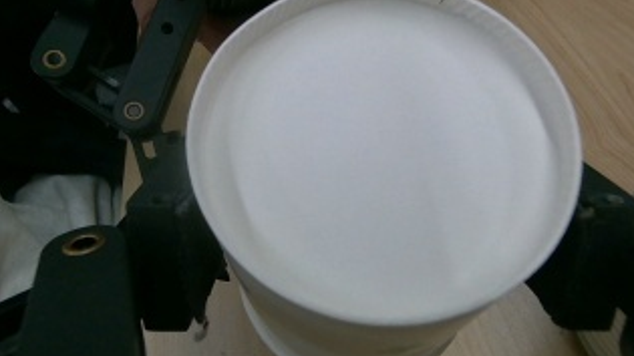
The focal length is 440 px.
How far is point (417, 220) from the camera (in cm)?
6.7
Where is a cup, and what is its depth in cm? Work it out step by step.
Location: (383, 139)
Edges: (248, 20), (493, 300)
Size in the image = √((493 − 248)² + (300 − 20)²) = 372 px
Physical size ≈ 5.9 cm
Depth = focal length × physical size ÷ size in the image = 440 × 5.9 ÷ 372 = 7.0 cm
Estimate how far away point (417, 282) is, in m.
0.063
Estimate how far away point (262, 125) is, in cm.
7.4
